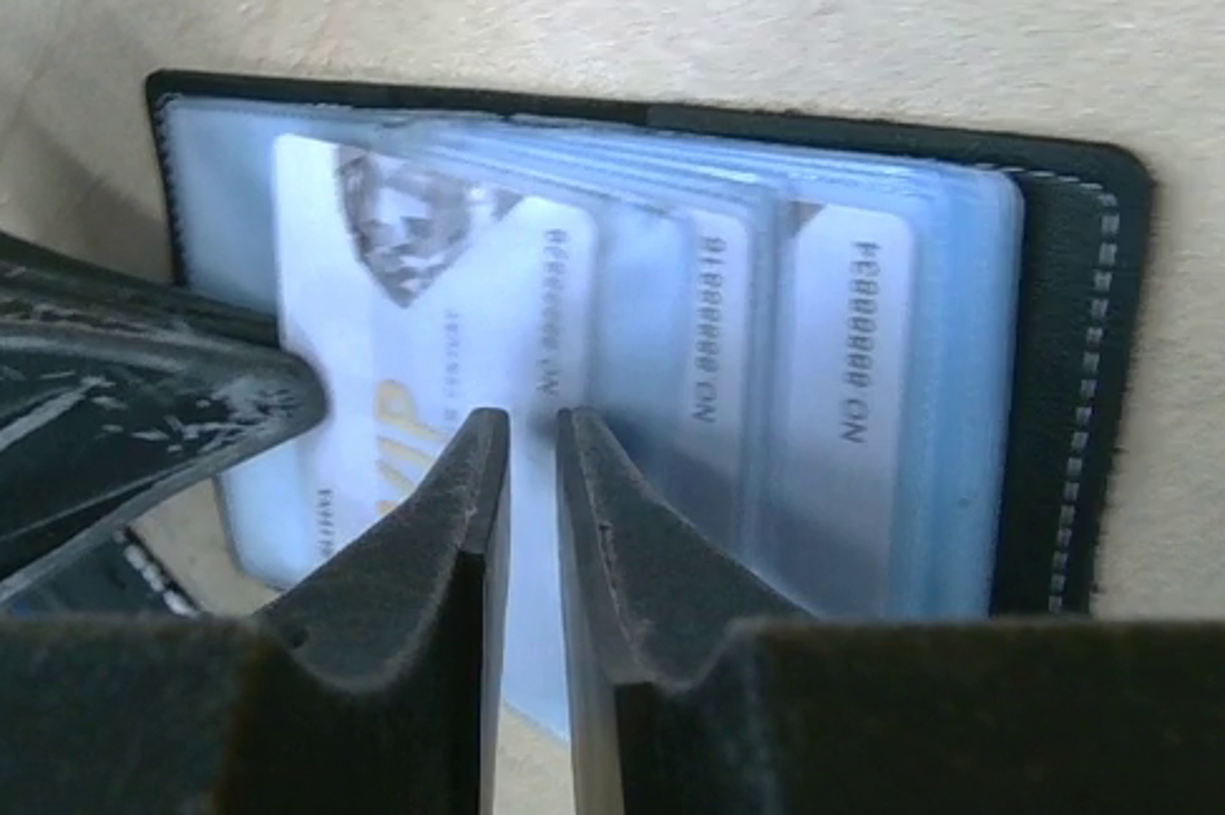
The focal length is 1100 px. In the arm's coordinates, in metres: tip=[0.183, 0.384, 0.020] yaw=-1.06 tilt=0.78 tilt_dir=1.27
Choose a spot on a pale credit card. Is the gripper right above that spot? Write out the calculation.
Pale credit card: at (433, 260)
Where the gripper would land: (555, 415)
Offset right in the image: about -0.021 m
Offset up in the image: about 0.019 m
Image right, in the arm's axes = (cos(yaw), sin(yaw)) = (cos(-1.06), sin(-1.06)) = (0.489, -0.872)
Image up, in the arm's axes = (-sin(yaw), cos(yaw)) = (0.872, 0.489)
Move = offset right * image right + offset up * image up = -0.021 * (0.489, -0.872) + 0.019 * (0.872, 0.489) = (0.006, 0.028) m
Target = tip + move = (0.183, 0.384) + (0.006, 0.028) = (0.189, 0.412) m
Distance to move = sqrt(0.006^2 + 0.028^2) = 0.029 m
Lined up (within 0.02 m)? 0.029 >= 0.02, so no
